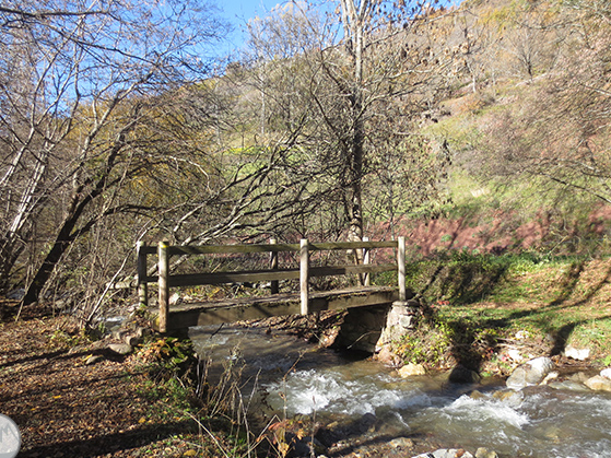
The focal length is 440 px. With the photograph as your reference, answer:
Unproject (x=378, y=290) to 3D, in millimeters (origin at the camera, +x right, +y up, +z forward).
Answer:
(1449, -1206, 8547)

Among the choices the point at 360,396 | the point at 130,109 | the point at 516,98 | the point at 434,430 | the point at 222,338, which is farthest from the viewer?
the point at 516,98

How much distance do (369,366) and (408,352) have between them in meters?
0.78

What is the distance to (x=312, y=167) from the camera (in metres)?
9.30

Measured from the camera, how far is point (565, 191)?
12843 millimetres

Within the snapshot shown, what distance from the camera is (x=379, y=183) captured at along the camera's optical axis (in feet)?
37.2

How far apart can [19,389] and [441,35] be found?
10.2 m

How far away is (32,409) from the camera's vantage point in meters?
4.10

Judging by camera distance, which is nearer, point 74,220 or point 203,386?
point 203,386

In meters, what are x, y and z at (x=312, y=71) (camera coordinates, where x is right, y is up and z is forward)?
(0.15, 3.43, 9.51)

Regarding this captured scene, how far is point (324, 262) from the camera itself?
10720 millimetres

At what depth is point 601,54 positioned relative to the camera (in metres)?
8.76

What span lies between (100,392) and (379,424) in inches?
136

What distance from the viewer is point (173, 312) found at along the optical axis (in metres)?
6.16

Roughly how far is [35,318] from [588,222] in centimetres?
1540

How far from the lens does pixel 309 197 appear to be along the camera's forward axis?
9.59 metres

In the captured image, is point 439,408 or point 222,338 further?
point 222,338

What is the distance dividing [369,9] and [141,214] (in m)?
6.82

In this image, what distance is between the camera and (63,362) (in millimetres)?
5546

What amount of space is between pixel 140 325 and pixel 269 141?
18.0 feet

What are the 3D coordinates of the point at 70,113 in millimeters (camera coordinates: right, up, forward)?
(-4466, 2207, 8489)

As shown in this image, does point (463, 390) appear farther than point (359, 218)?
No

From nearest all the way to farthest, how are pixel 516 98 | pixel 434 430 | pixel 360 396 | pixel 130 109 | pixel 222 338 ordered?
pixel 434 430, pixel 360 396, pixel 130 109, pixel 222 338, pixel 516 98
